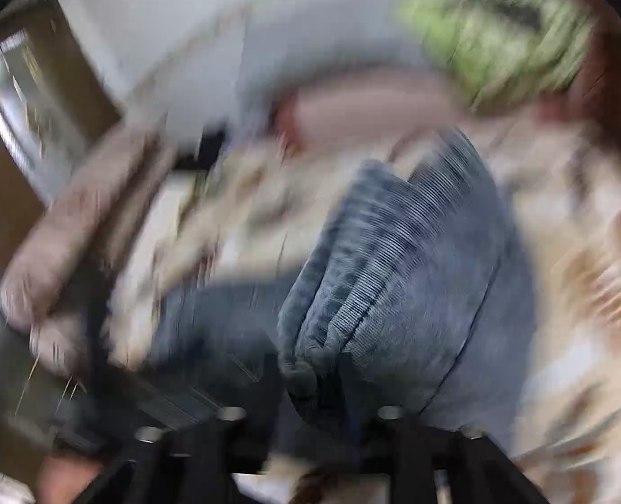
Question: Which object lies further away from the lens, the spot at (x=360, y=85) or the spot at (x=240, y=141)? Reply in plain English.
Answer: Between the spot at (x=240, y=141) and the spot at (x=360, y=85), the one that lies farther from the camera is the spot at (x=240, y=141).

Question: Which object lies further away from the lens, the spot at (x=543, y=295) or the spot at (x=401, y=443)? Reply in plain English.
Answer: Between the spot at (x=401, y=443) and the spot at (x=543, y=295), the one that lies farther from the camera is the spot at (x=543, y=295).

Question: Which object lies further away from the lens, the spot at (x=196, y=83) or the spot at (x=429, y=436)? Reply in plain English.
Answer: Between the spot at (x=429, y=436) and the spot at (x=196, y=83), the one that lies farther from the camera is the spot at (x=196, y=83).

